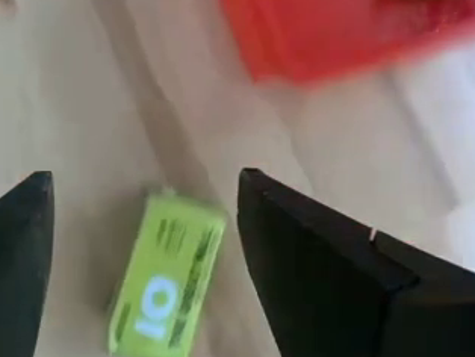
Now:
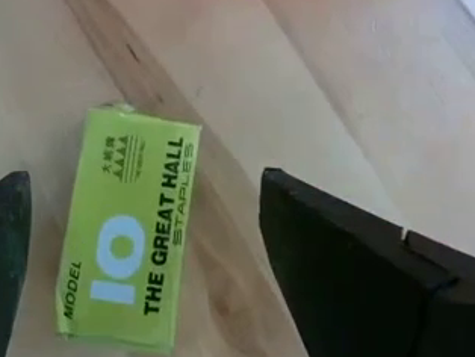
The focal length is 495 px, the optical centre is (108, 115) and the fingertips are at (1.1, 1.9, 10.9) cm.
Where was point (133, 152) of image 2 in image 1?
[178, 233]
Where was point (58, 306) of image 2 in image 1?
[110, 332]
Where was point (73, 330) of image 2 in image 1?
[118, 351]
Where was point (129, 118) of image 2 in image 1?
[178, 208]
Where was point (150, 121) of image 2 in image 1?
[192, 212]
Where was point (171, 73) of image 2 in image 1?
[206, 166]
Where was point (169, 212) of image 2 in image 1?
[195, 281]
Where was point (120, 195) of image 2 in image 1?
[164, 263]
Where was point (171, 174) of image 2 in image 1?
[200, 254]
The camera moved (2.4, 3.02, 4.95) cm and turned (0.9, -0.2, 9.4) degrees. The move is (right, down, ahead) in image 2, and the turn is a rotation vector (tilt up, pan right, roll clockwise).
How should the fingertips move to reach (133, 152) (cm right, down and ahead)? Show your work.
Match in image 1: (178, 233)
Lens distortion: small
Without the rotation = (178, 233) rotated by (-0.9, 0.2, -9.4) degrees = (199, 228)
Parallax in y = 228 - 152 = 76 px
Pixels from centre = 228 - 115 = 113 px
Depth = (focal length × move down - pixels from centre × move ahead) / parallax = (495 × 3.02 - 113 × 4.95) / 76 = (1494.9 - 559.35) / 76 = 935.55 / 76 = 12.3 cm
Right of the camera = (x - centre x) × depth / focal length = (133 - 108) × 12.3 / 495 = 0.6 cm
Down from the camera = (y - centre y) × depth / focal length = (152 - 115) × 12.3 / 495 = 0.9 cm
Offset = (right, down, depth) - fingertips = (0.6, 0.9, 12.3) - (1.1, 1.9, 10.9) = (-0.5, -1.0, 1.4) cm
Between the fingers? no
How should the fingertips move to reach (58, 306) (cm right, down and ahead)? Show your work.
Match in image 1: (110, 332)
Lens distortion: small
Without the rotation = (110, 332) rotated by (-0.9, 0.2, -9.4) degrees = (148, 338)
Parallax in x = 148 - 58 = 90 px
Pixels from centre = 148 - 108 = 40 px
Depth = (focal length × move right - pixels from centre × move ahead) / parallax = (495 × 2.4 - 40 × 4.95) / 90 = (1188 - 198) / 90 = 990 / 90 = 11.0 cm
Right of the camera = (x - centre x) × depth / focal length = (58 - 108) × 11.0 / 495 = -1.1 cm
Down from the camera = (y - centre y) × depth / focal length = (306 - 115) × 11.0 / 495 = 4.2 cm
Offset = (right, down, depth) - fingertips = (-1.1, 4.2, 11.0) - (1.1, 1.9, 10.9) = (-2.2, 2.3, 0.1) cm
Between the fingers? no
